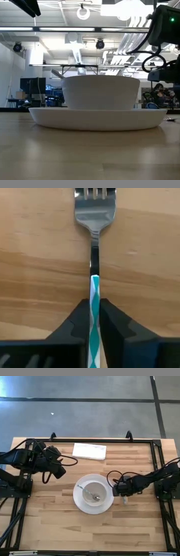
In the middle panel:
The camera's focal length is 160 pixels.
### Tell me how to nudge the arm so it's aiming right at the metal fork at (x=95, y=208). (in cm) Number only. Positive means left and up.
(+0.2, +6.1)

